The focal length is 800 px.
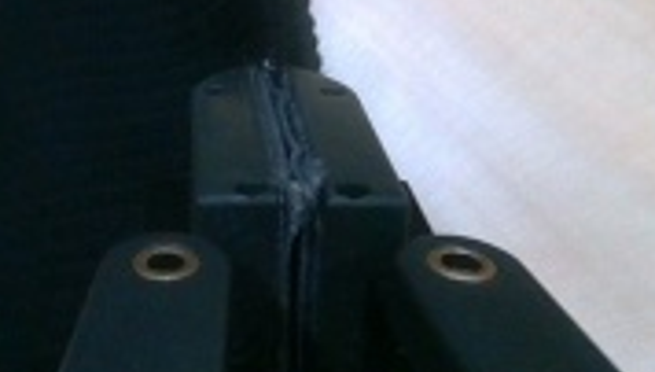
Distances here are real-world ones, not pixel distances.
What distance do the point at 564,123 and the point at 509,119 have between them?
0.01 metres

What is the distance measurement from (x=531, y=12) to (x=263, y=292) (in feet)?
0.36

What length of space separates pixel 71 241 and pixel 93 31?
0.123ft

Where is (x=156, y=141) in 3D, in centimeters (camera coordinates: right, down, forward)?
(-2.8, -0.7, 12.7)

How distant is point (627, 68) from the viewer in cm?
16.9

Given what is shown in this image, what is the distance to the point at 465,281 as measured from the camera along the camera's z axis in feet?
0.25

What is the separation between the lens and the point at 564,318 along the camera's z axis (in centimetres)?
7.2

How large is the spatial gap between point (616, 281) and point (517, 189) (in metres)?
0.02

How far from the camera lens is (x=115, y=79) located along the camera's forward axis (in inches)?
5.10

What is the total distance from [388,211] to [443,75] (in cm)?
8.8

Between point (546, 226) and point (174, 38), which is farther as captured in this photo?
point (546, 226)

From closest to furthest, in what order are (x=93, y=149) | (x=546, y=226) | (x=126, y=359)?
(x=126, y=359) → (x=93, y=149) → (x=546, y=226)

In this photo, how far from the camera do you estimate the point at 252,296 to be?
0.271ft

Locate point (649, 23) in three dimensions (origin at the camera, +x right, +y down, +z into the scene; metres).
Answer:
(0.065, -0.034, 0.174)

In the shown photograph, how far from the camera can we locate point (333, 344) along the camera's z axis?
84mm

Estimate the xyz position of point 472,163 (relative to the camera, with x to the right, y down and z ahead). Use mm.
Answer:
(26, -4, 156)

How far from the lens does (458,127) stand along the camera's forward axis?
0.522ft

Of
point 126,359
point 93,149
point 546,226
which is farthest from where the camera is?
point 546,226

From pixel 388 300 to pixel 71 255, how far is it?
2.30 inches

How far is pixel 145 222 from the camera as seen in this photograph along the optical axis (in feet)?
0.39

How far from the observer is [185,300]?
69 millimetres

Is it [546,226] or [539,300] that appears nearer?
[539,300]
